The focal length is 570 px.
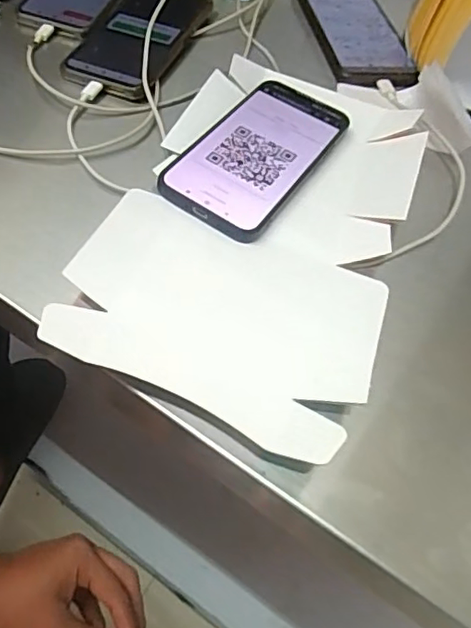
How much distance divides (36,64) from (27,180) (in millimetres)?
141

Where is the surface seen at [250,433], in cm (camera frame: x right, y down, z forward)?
(0.4, 5.4, 28.5)

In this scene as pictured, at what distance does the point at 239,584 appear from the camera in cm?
87.0

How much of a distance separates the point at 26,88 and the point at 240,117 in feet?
0.59

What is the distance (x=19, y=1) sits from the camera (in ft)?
1.56

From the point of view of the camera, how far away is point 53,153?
0.39 m

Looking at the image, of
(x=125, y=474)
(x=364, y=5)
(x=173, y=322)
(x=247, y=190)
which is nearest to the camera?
(x=173, y=322)

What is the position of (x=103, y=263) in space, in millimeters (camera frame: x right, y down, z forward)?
(-79, -32, 324)

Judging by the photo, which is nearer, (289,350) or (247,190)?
(289,350)

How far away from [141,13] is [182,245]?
27.4 cm

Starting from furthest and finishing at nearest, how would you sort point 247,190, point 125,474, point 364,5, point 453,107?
point 125,474 > point 364,5 > point 453,107 > point 247,190

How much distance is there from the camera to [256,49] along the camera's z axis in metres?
0.51

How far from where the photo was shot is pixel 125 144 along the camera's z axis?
1.341 feet

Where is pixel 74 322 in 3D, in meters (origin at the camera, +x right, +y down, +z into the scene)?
(-0.089, 0.002, 0.300)

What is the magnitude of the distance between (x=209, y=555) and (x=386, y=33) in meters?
0.72

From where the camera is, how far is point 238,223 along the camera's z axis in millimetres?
364

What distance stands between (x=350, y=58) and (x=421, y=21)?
2.79 inches

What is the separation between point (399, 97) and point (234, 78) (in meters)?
0.15

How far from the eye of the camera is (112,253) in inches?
13.02

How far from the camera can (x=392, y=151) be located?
1.435 feet

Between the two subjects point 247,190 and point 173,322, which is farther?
point 247,190

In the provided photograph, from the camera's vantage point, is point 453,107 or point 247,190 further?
point 453,107

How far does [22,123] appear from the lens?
1.311ft
